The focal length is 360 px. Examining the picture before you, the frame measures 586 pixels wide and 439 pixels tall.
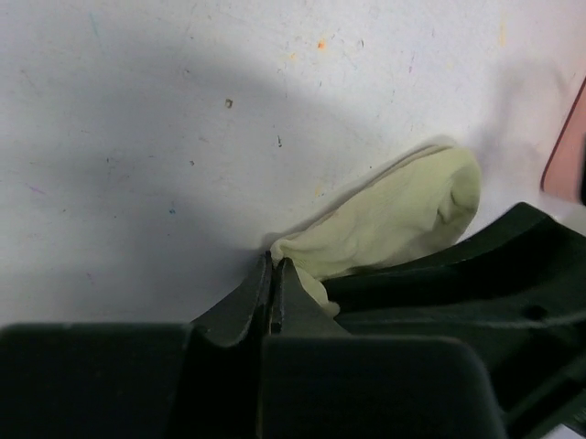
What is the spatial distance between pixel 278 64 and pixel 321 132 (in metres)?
0.034

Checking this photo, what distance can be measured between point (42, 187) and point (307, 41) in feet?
0.316

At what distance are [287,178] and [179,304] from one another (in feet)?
0.208

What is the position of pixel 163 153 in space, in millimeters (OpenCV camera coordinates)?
(-39, -21, 110)

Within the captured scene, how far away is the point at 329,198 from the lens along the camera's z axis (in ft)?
0.539

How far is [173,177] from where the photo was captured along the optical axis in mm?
115

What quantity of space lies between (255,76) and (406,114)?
9.0 centimetres

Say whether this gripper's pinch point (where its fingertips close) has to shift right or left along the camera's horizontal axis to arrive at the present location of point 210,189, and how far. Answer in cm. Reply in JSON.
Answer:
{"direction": "left", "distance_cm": 2.2}

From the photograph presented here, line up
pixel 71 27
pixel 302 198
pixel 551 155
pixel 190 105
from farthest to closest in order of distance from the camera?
pixel 551 155 > pixel 302 198 > pixel 190 105 > pixel 71 27

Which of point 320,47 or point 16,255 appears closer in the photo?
point 16,255

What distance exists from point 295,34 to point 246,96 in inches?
1.11

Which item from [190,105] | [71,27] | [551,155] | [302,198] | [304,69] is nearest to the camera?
[71,27]

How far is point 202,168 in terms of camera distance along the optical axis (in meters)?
0.120

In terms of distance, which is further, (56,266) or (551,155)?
(551,155)

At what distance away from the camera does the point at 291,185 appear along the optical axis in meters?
0.147

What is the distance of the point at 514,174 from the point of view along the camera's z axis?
0.295 m

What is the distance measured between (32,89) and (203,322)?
6.9 centimetres

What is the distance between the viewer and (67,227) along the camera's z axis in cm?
10.0

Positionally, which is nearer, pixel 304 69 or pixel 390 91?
pixel 304 69

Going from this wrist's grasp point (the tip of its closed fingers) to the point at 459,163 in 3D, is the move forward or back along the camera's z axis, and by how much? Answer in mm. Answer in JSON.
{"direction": "forward", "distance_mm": 37}

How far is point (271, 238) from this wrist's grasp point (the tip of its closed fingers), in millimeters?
11

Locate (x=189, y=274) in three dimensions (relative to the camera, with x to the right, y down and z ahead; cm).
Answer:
(-3.7, 1.9, 13.2)

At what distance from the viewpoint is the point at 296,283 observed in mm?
109

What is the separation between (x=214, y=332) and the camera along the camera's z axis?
7.3cm

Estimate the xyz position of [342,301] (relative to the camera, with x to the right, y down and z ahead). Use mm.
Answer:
(24, 38, 170)

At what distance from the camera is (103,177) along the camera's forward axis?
0.102 meters

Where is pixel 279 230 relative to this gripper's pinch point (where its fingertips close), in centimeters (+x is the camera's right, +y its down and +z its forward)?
(0.1, -1.4, 0.3)
